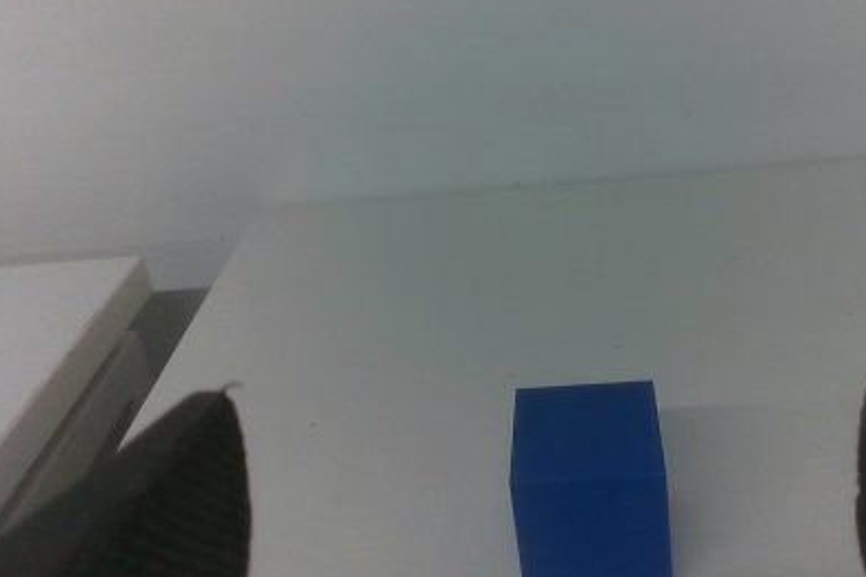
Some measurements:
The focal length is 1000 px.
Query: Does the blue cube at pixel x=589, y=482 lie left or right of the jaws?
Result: right
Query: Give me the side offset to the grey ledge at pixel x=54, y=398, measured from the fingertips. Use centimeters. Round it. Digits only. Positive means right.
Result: -23
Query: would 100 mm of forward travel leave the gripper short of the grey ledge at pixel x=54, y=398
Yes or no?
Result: yes
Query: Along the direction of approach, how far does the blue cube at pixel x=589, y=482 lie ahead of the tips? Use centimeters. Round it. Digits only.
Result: 16
